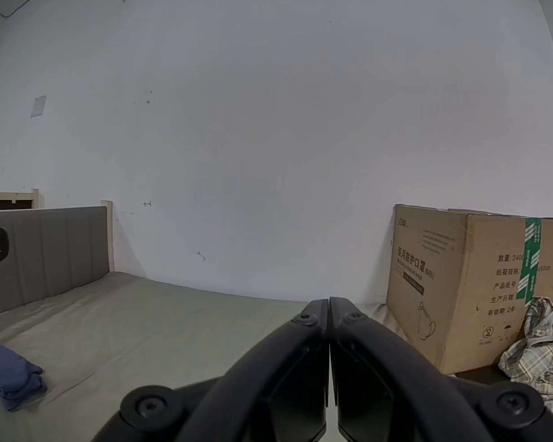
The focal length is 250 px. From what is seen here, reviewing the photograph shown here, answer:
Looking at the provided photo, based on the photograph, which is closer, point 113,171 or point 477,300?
point 477,300

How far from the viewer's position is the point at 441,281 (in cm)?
63.3

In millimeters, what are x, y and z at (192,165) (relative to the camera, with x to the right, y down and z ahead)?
(-426, -264, 1228)

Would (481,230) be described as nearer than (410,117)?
Yes

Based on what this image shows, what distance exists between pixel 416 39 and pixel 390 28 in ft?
0.517

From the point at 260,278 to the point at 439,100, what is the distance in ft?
4.224

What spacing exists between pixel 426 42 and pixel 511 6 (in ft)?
3.420

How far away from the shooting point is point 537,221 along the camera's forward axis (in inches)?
18.54

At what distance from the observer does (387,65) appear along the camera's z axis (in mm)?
1034

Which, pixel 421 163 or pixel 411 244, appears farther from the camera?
pixel 421 163

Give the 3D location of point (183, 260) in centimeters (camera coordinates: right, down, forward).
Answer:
(-49.0, 21.1, 128.5)

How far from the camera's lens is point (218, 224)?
4.059ft

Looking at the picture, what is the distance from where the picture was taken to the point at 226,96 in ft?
3.837

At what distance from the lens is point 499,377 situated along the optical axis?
46.4 centimetres

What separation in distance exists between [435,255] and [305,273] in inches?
25.31

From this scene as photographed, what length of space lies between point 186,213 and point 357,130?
3.064ft

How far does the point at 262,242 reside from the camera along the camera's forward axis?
1.216 m

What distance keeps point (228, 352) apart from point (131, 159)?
1.111m

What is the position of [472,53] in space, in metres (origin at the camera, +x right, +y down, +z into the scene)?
(1.089, -0.971, 0.933)

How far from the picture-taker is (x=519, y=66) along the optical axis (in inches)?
34.35

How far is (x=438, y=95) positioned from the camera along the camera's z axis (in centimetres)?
100.9
